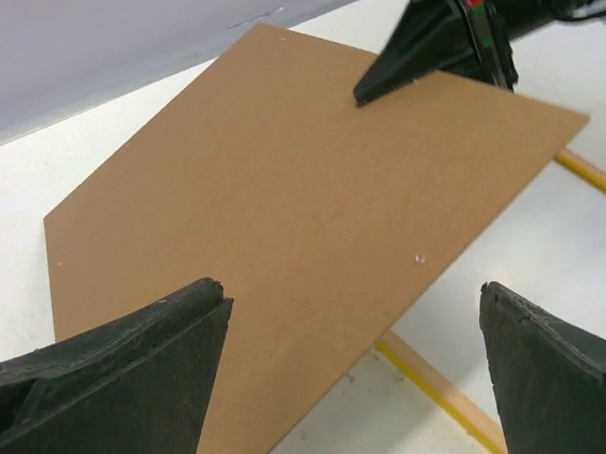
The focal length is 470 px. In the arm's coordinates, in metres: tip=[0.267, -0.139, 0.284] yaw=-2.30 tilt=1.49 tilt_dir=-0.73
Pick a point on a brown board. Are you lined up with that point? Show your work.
Brown board: pixel (309, 199)
Going straight down, the gripper lands at: (343, 352)
Gap right in the image ≈ -0.023 m
Gap up in the image ≈ 0.098 m
Image right, in the arm's axes = (cos(yaw), sin(yaw)) = (cos(-2.30), sin(-2.30)) = (-0.666, -0.746)
Image up, in the arm's axes = (-sin(yaw), cos(yaw)) = (0.746, -0.666)
Move = gap right · image right + gap up · image up = -0.023 · (-0.666, -0.746) + 0.098 · (0.746, -0.666) = (0.088, -0.048) m
Goal = tip + move = (0.267, -0.139) + (0.088, -0.048) = (0.355, -0.187) m
Length of the move = √(0.088² + (-0.048)²) = 0.100 m
Lined up (within 0.02 m)? 0.100 ≥ 0.02, so no
